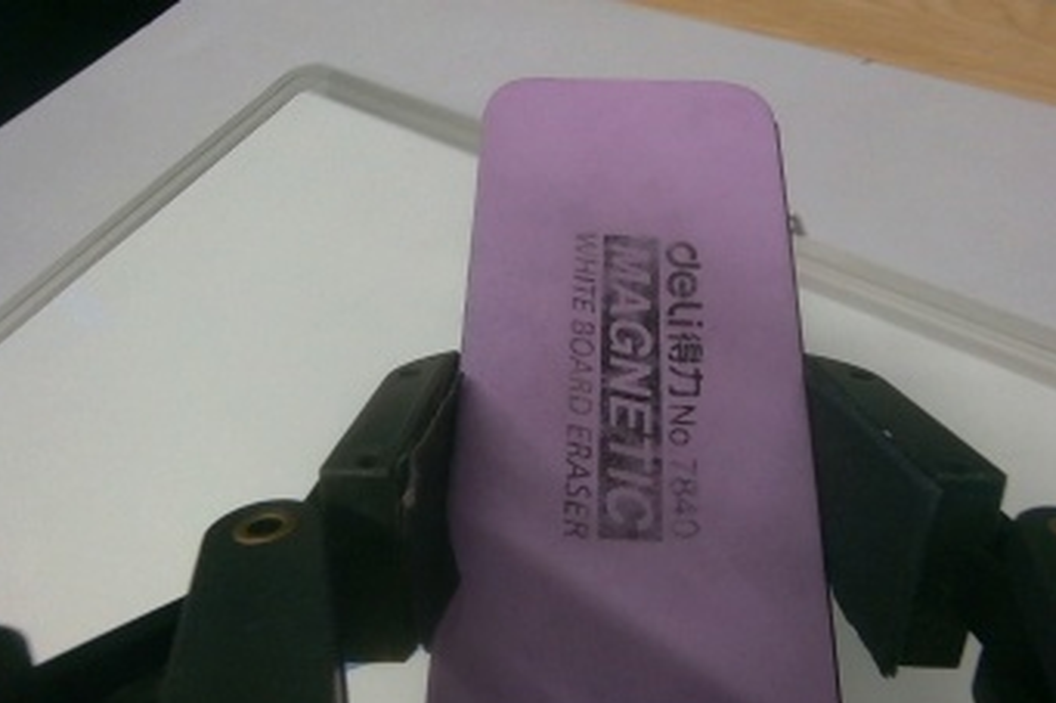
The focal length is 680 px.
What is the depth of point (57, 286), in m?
0.280
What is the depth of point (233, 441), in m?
0.223
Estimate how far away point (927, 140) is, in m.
0.246
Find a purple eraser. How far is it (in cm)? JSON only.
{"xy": [636, 627], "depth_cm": 7.8}
